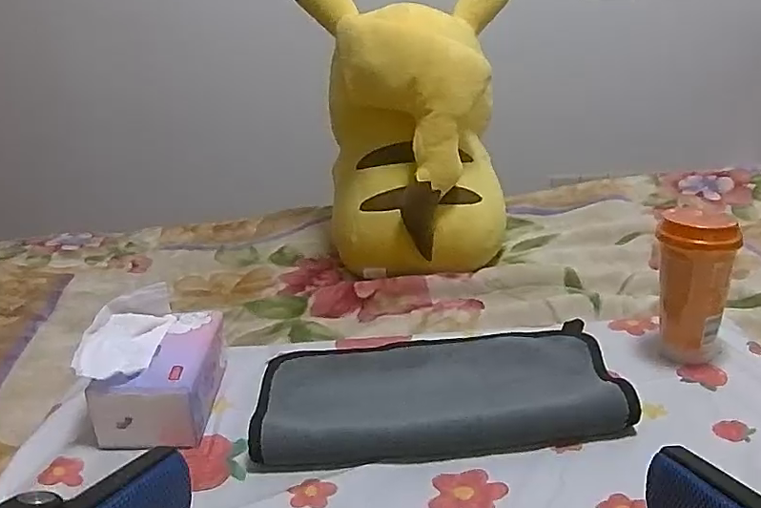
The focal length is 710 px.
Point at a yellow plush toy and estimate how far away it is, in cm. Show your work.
Pixel: (413, 135)
Endpoints: (401, 2), (411, 274)
Size in the image = √((411 − 401)² + (274 − 2)²) = 272 px
Actual size ≈ 36.3 cm
Distance = focal length × actual size / size in the image = 710 × 36.3 / 272 = 94.8 cm
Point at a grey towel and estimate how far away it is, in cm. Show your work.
Pixel: (432, 402)
Endpoints: (249, 419), (622, 378)
Size in the image = √((622 − 249)² + (419 − 378)²) = 375 px
Actual size ≈ 30.4 cm
Distance = focal length × actual size / size in the image = 710 × 30.4 / 375 = 57.6 cm
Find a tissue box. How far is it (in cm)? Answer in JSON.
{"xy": [155, 383], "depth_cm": 52.5}
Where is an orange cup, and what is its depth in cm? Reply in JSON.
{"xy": [694, 287], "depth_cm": 61.3}
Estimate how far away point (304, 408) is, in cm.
56.5
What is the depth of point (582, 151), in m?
1.99
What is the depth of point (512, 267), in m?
0.93
